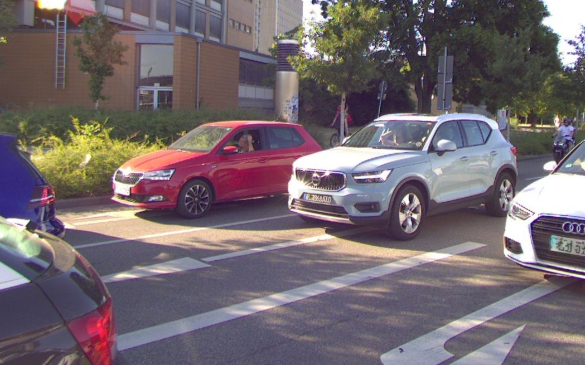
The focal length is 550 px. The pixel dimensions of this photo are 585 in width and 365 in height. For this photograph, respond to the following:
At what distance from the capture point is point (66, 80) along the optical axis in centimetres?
2809

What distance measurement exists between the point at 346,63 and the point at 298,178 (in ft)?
28.1

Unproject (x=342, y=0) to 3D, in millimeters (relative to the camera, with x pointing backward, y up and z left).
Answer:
(-14450, 4703, -1348)

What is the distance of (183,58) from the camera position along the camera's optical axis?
26895 millimetres

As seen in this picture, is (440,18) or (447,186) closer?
(447,186)

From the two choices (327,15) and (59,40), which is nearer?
(327,15)

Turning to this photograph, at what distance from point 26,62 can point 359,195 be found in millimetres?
26942

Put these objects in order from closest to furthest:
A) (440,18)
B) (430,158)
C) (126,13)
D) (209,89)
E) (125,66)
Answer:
(430,158) < (125,66) < (209,89) < (440,18) < (126,13)

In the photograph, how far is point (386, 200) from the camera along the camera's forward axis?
271 inches

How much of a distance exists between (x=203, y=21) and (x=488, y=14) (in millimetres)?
30692

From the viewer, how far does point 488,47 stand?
31348 mm

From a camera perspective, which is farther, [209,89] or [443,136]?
[209,89]

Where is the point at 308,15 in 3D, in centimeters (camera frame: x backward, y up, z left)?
(-1497, 446, -44)

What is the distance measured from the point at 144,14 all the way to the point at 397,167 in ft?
136

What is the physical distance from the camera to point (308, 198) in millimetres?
7260

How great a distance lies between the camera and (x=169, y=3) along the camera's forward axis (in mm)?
47380

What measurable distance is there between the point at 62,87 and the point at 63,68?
984 mm

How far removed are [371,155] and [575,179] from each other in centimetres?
241

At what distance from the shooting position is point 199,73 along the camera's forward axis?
28410mm

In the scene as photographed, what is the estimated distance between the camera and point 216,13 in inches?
2208

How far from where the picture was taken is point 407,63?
34732mm

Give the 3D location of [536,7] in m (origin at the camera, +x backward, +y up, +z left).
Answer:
(-32.60, 10.14, -14.79)

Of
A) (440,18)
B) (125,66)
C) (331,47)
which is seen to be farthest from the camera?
(440,18)
